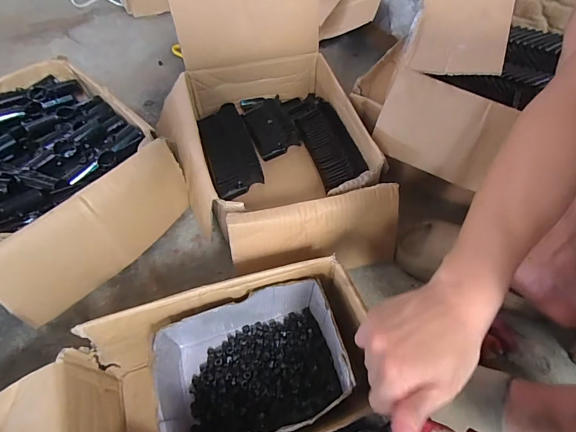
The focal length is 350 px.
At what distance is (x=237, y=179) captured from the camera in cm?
62.0

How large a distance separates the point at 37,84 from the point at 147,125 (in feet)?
0.804

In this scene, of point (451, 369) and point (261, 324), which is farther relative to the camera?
point (261, 324)

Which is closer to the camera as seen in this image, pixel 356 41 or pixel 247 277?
pixel 247 277

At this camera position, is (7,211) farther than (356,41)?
No

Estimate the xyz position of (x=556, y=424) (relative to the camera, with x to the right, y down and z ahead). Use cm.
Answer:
(28.9, 22.5, 34.7)

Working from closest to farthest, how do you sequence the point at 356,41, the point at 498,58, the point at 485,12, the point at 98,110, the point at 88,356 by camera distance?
the point at 88,356 < the point at 498,58 < the point at 485,12 < the point at 98,110 < the point at 356,41

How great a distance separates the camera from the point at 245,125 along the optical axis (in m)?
0.690

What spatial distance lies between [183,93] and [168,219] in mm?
238

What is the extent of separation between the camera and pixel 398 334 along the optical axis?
0.914 feet

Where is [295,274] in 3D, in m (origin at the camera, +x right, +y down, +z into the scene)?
(0.011, 0.075, 0.444)

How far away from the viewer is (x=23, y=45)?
96.6 centimetres

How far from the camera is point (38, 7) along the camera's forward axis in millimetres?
1115

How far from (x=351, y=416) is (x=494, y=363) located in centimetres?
26.3

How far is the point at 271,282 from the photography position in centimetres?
43.9

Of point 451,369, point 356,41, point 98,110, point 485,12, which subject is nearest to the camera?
point 451,369

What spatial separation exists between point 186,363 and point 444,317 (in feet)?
1.154

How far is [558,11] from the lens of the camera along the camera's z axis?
1.953 ft

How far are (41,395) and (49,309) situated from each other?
0.185 meters

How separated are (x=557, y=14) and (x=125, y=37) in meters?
1.029

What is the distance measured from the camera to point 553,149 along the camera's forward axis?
0.292 metres

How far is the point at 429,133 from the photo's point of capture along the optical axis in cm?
54.4

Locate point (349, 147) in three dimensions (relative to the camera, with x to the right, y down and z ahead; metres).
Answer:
(0.115, -0.126, 0.638)
